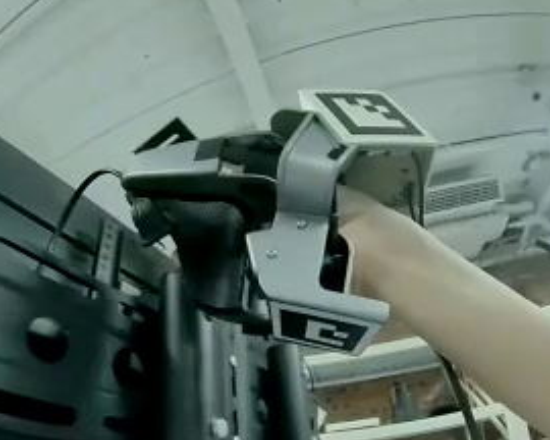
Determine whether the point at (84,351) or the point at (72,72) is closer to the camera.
point at (84,351)
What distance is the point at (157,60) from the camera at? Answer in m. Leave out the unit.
1.399
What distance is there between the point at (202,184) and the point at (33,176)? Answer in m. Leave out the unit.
0.288
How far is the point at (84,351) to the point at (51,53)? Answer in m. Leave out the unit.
1.652
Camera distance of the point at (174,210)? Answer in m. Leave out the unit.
0.202
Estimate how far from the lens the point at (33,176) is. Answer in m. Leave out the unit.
0.318
